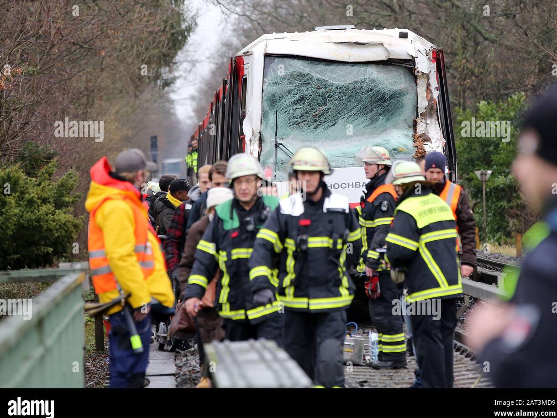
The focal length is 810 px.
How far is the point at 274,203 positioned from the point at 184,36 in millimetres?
26362

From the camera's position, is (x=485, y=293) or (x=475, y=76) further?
(x=475, y=76)

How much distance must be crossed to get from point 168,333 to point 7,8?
30.6ft

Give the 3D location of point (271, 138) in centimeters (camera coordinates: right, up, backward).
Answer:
(-8, 85, -977)

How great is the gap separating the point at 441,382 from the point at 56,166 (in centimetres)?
1195

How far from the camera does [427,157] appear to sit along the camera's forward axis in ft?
23.8

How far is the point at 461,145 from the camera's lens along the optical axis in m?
22.8

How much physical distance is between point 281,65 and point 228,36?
974 inches

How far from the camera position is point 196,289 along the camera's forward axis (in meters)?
5.79

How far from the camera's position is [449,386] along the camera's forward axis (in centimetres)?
602

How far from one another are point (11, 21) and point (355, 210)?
9.42 metres

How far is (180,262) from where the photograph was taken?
7.16 meters

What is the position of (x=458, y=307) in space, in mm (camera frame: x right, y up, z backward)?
(2329, -1269, -10402)

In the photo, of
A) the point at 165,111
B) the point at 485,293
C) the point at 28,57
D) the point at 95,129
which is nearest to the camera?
the point at 485,293

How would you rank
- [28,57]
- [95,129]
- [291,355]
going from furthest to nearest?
[95,129] → [28,57] → [291,355]

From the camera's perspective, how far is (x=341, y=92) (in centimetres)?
1020

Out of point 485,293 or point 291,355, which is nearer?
point 485,293

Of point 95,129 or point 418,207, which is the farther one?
point 95,129

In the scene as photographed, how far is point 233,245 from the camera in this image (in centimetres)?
582

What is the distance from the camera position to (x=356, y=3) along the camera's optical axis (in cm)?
2699

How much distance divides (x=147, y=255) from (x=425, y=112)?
18.1 ft

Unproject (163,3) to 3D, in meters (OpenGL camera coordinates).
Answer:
(-4.06, 7.27, -28.52)

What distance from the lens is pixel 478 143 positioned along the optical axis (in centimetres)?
2198
